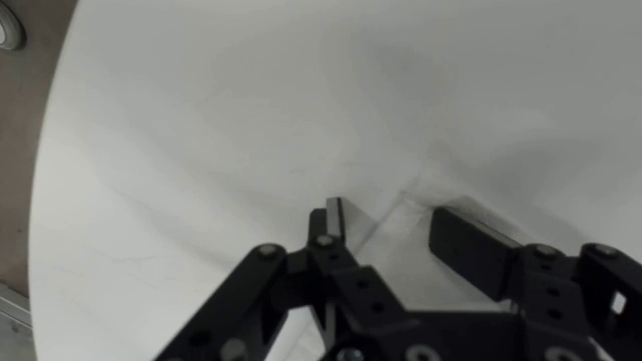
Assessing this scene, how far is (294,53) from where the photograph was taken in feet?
0.49

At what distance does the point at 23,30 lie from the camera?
1.01 meters

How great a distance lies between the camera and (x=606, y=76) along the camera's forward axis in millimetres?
135

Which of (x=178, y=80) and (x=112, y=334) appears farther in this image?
(x=112, y=334)

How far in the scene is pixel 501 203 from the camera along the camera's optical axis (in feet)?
0.51

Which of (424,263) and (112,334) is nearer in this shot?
(424,263)

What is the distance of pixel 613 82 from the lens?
13.5 centimetres

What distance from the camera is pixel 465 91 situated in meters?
0.14

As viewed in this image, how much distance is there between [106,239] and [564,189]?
0.735 ft

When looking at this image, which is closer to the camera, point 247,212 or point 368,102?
point 368,102

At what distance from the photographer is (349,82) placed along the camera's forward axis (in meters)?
0.15

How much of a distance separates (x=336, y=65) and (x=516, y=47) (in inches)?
2.66

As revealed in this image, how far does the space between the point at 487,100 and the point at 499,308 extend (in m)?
0.08

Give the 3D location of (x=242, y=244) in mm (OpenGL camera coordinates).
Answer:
(-40, -32, -185)

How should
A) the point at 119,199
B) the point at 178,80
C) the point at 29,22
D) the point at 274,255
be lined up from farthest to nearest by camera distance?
the point at 29,22
the point at 119,199
the point at 178,80
the point at 274,255

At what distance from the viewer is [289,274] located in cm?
11.5

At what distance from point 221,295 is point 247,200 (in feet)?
0.27

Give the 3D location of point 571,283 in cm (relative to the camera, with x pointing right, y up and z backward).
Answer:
(6.8, -2.7, -10.0)

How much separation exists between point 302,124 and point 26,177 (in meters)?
1.38

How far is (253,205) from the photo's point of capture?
17.7cm

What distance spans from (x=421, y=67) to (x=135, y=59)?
0.12 meters

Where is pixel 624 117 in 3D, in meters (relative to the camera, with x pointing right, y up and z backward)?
(0.114, 0.024, -0.138)

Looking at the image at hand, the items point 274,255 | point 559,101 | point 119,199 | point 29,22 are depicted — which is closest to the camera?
point 274,255
